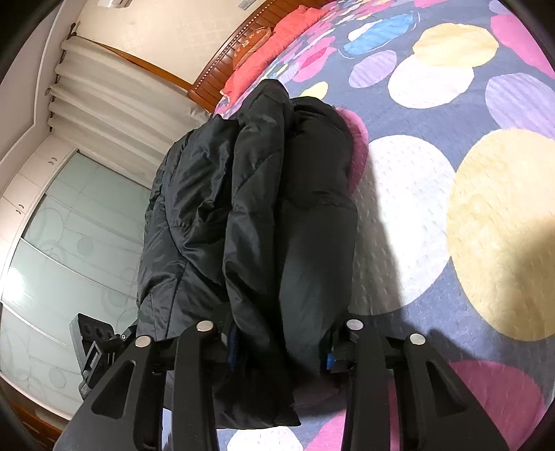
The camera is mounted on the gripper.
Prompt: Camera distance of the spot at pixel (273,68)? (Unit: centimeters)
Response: Around 67.3 centimeters.

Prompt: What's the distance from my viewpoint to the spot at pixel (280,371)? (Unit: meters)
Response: Close to 0.084 meters.

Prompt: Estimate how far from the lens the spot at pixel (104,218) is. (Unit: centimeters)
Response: That's 168.9 centimeters.

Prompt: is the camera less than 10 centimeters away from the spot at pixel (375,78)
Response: nope

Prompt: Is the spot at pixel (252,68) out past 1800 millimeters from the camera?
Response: nope

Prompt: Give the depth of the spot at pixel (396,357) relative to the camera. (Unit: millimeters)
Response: It's roughly 60 millimeters from the lens.

